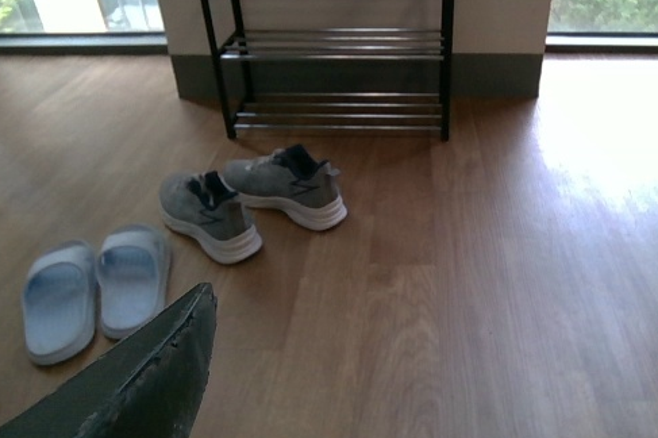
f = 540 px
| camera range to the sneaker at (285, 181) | 945 millimetres. |
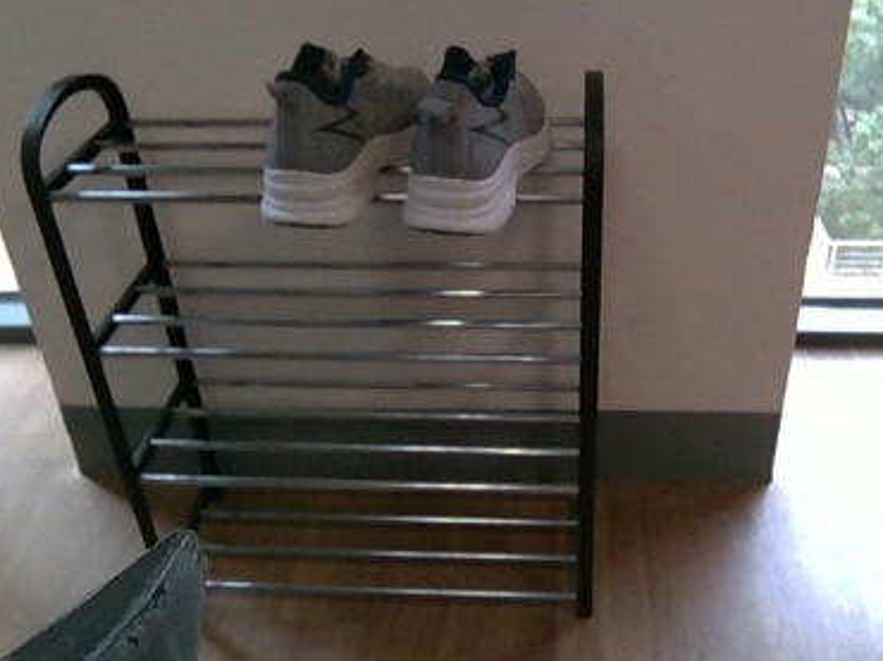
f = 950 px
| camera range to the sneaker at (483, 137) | 767 millimetres. |
